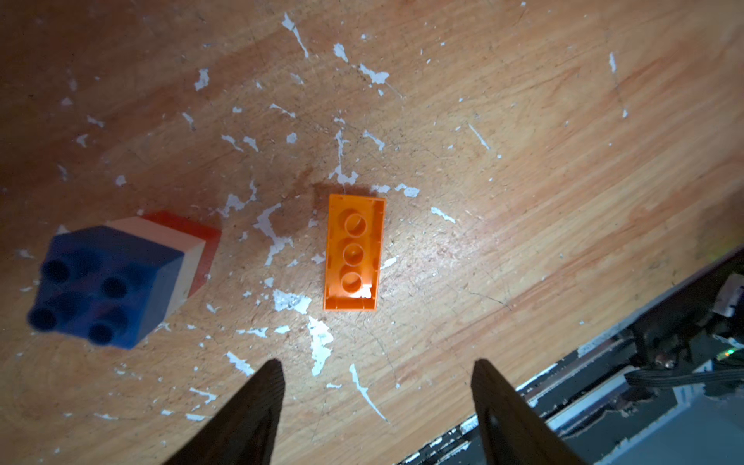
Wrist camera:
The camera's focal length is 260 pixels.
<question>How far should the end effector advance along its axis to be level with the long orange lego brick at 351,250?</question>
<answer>67 mm</answer>
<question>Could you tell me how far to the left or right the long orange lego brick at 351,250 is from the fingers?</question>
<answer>14 mm to the left</answer>
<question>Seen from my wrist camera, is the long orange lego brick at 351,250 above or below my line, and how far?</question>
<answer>7 mm up</answer>
